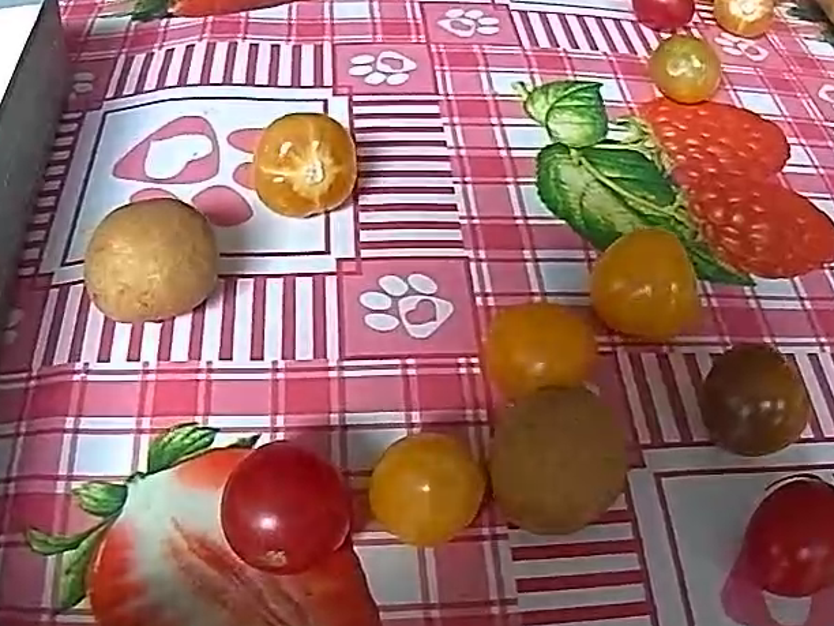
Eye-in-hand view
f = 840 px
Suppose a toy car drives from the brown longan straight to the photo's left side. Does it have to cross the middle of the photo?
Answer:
Yes
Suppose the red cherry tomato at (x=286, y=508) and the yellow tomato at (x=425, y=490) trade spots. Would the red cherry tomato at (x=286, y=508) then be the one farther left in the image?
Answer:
No
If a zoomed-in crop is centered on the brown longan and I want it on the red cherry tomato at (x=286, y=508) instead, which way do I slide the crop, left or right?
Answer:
Left
